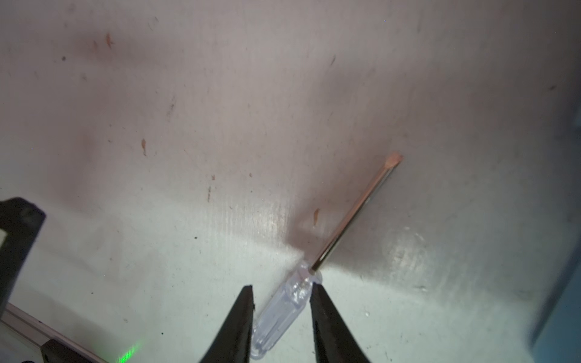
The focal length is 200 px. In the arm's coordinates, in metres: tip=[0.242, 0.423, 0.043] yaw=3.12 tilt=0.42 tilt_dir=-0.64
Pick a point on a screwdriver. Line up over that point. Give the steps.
Screwdriver: at (289, 300)
Going straight down, the gripper lands at: (293, 258)
Gap right in the image ≈ 0.000 m
Gap up in the image ≈ -0.024 m
Image right, in the arm's axes = (cos(yaw), sin(yaw)) = (cos(3.12), sin(3.12)) = (-1.000, 0.022)
Image up, in the arm's axes = (-sin(yaw), cos(yaw)) = (-0.022, -1.000)
Move = gap right * image right + gap up * image up = 0.000 * (-1.000, 0.022) + (-0.024) * (-0.022, -1.000) = (0.001, 0.024) m
Goal = tip + move = (0.242, 0.423) + (0.001, 0.024) = (0.243, 0.447) m
Length of the move = sqrt(0.001^2 + 0.024^2) = 0.024 m
Lined up before moving (within 0.02 m)? 0.024 >= 0.02, so no
